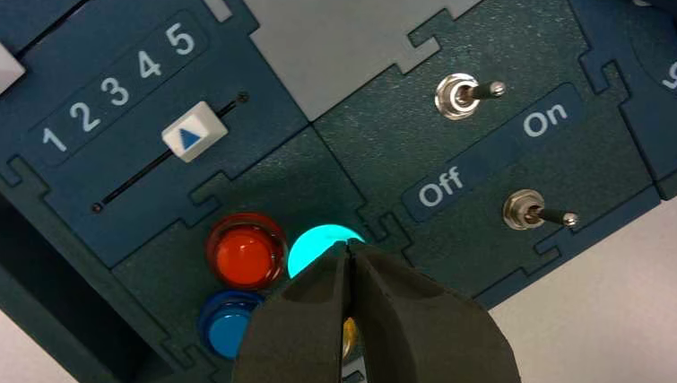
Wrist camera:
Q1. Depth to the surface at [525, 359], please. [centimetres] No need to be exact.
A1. About 28 cm from the camera.

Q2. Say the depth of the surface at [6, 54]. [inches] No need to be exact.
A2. Around 5 in.

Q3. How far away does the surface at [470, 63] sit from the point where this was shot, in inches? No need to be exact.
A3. Around 5 in.

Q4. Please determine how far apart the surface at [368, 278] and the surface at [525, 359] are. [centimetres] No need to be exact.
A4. Somewhere around 24 cm.

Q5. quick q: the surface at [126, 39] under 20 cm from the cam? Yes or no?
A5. yes

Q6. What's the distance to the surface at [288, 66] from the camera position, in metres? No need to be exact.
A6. The camera is 0.13 m from the surface at [288, 66].

